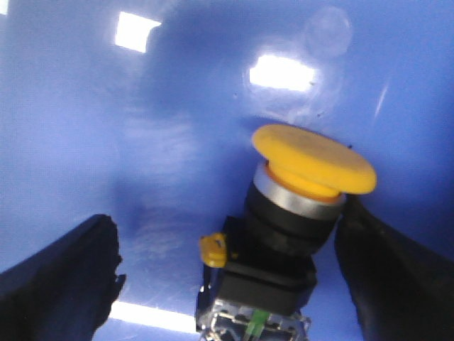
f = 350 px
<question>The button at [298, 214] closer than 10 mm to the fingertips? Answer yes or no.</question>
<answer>No.</answer>
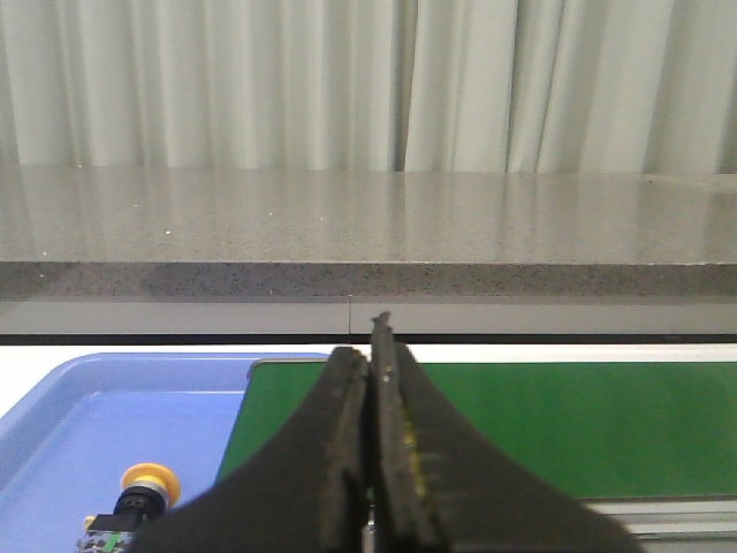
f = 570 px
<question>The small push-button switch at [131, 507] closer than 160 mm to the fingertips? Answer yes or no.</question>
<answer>No.</answer>
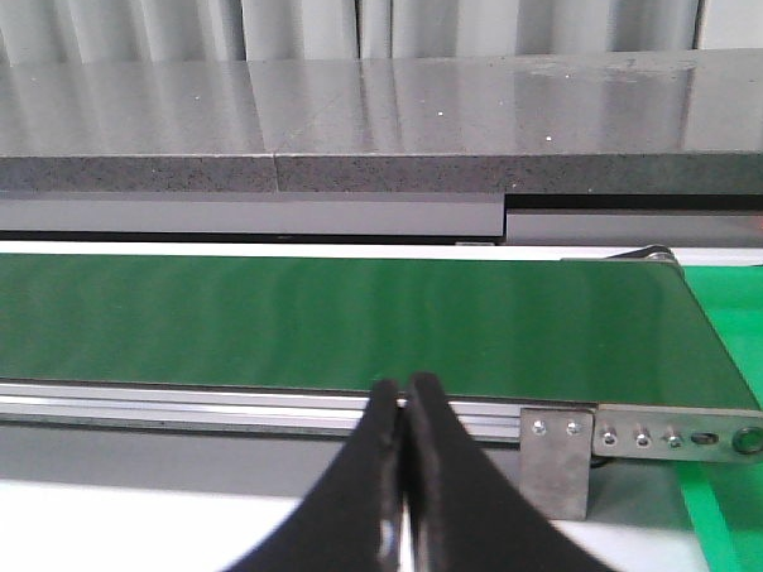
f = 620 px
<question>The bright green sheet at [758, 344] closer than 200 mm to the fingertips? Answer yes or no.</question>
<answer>No.</answer>
